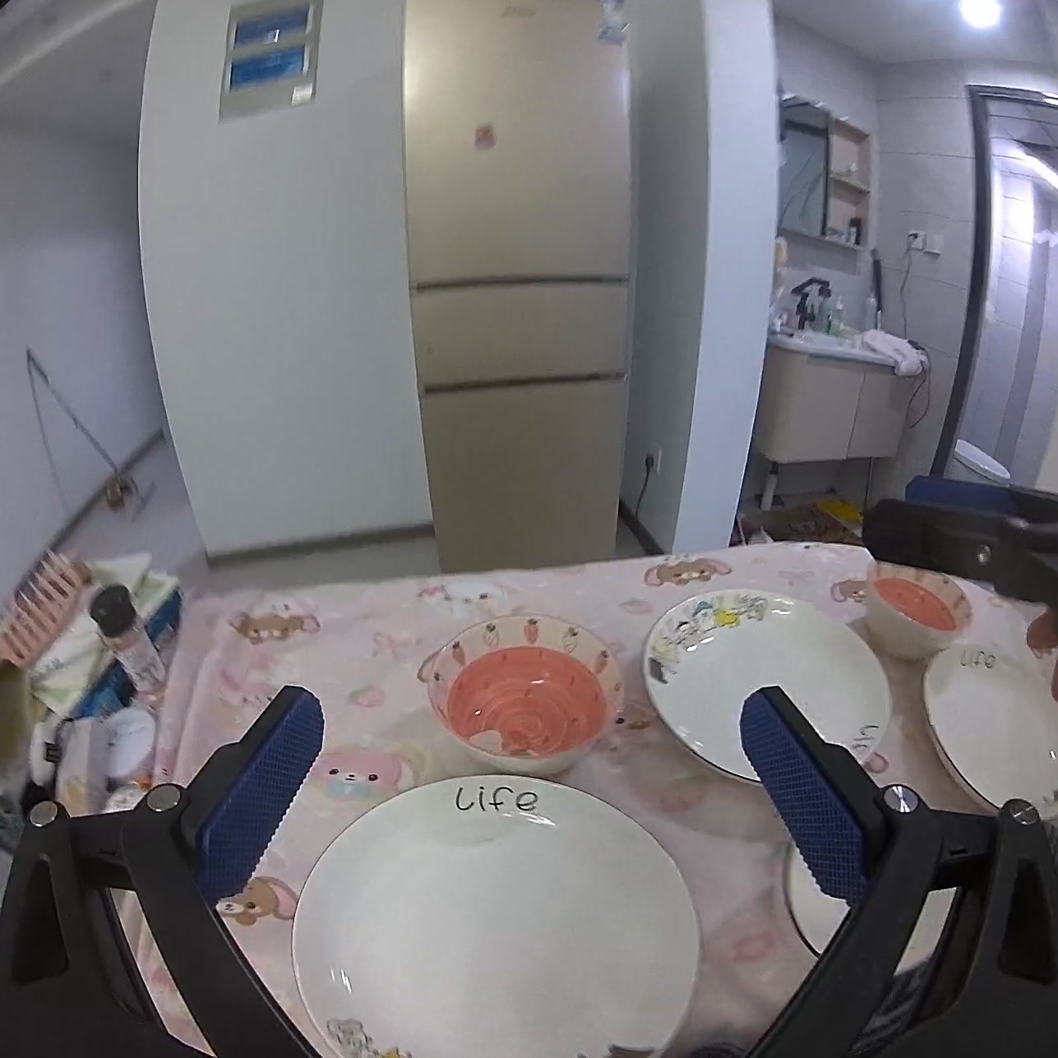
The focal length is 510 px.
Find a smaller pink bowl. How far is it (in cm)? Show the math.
Location: (525, 692)
Endpoints: (465, 748), (584, 630)
Size in the image = sqrt((584 - 465)**2 + (748 - 630)**2) = 168 px
Real size ~ 11.6 cm
Depth = focal length * real size / size in the image = 510 * 11.6 / 168 = 35.2 cm
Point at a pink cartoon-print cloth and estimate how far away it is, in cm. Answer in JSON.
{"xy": [357, 644], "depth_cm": 41.2}
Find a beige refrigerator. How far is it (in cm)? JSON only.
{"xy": [507, 395], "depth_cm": 118.5}
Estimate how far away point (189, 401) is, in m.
1.424
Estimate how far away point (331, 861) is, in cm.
22.1
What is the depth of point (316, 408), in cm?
158.6
